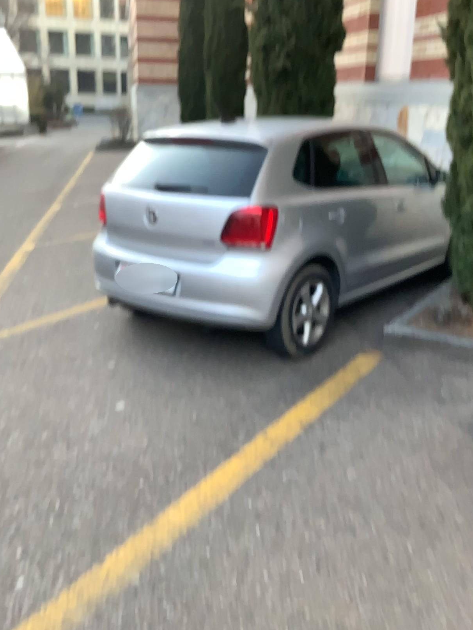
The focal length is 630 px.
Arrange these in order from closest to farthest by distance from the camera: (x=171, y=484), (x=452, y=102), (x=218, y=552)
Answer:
(x=218, y=552), (x=171, y=484), (x=452, y=102)

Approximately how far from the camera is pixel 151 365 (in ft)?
12.6

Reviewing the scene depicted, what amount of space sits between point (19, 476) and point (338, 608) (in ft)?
4.83

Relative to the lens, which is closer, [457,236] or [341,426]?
[341,426]

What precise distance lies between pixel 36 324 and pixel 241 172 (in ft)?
6.16

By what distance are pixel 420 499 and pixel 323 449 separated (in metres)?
0.51

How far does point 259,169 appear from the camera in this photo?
361cm

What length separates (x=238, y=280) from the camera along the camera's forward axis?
351 centimetres

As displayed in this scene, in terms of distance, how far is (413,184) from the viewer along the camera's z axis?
16.0ft

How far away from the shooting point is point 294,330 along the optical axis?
12.3 ft

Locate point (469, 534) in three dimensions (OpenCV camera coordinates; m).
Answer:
(0.86, 0.81, 2.34)

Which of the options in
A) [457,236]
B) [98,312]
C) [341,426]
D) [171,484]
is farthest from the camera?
[98,312]

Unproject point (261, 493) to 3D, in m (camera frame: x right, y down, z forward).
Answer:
(0.10, 0.72, 2.57)

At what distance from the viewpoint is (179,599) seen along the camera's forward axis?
2.06 metres

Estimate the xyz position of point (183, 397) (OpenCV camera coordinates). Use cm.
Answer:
(-29, 45, 343)

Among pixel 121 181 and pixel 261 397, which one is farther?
pixel 121 181

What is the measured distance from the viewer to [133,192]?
12.7 ft

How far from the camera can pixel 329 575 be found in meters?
2.15

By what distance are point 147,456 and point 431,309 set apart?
2.40m

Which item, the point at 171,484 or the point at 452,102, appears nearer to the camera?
the point at 171,484

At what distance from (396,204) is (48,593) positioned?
11.4 feet

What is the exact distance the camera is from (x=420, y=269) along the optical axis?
189 inches

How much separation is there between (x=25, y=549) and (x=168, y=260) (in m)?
1.88
